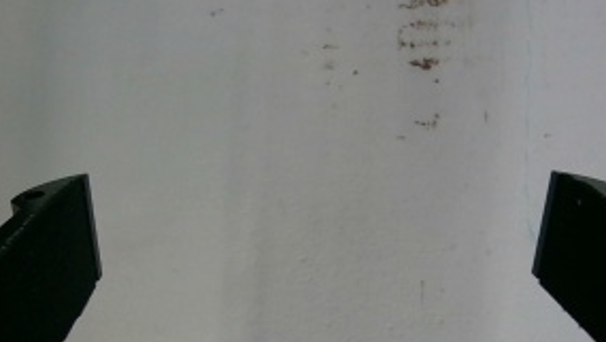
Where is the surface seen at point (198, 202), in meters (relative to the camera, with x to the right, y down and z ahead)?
(-0.057, 0.017, 0.249)

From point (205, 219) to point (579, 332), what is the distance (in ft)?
0.764

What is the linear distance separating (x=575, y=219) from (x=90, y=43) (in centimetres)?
23.0

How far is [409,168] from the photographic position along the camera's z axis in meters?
0.267

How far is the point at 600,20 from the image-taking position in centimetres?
27.9

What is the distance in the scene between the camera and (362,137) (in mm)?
261

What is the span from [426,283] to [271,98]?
0.453 ft

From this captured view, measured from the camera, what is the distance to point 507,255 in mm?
280

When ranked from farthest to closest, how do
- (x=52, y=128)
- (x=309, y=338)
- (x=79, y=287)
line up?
(x=309, y=338) → (x=52, y=128) → (x=79, y=287)

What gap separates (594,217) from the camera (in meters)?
0.088

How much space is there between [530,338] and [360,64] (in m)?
0.191

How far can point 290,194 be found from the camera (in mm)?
257

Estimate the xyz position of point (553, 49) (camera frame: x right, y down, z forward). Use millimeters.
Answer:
(144, -70, 276)

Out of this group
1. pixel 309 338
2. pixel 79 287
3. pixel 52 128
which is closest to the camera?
pixel 79 287

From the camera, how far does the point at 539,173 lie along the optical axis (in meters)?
0.280

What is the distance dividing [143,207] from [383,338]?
0.509 feet

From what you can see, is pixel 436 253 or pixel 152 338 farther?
pixel 436 253

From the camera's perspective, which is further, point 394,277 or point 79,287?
point 394,277

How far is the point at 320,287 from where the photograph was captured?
0.263m

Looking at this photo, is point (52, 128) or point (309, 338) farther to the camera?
point (309, 338)

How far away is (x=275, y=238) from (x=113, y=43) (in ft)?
0.449

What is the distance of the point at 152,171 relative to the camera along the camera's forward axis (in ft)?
0.799

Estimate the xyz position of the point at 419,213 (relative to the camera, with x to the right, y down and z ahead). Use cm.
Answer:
(6.6, 2.4, 27.0)
